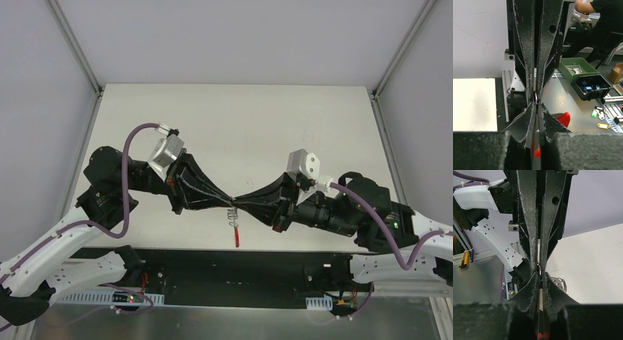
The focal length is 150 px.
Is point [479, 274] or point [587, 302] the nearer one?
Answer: Point [587, 302] is in front.
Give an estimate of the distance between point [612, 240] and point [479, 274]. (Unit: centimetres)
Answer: Best guess: 68.0 cm.
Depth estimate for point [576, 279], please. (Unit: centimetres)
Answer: About 63.5 cm.
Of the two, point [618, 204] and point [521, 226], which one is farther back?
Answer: That would be point [618, 204].
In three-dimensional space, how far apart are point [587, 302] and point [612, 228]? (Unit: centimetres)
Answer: 48.9 cm or so.
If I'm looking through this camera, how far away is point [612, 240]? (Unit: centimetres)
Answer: About 76.6 cm from the camera.
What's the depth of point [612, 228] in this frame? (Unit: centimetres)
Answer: It's about 83.9 cm away.
